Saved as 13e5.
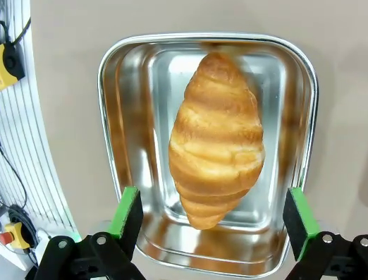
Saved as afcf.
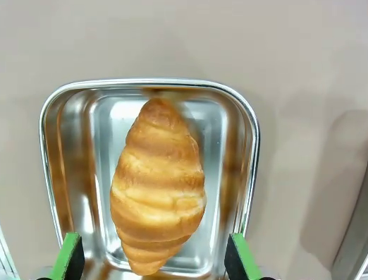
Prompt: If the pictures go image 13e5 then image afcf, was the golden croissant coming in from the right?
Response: yes

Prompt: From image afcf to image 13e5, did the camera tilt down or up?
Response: down

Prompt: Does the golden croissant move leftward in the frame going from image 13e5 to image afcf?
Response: yes

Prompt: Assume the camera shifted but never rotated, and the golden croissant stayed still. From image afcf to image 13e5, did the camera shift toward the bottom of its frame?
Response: yes

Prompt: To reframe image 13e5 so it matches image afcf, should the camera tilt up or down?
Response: up

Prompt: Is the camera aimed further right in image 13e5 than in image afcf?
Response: no

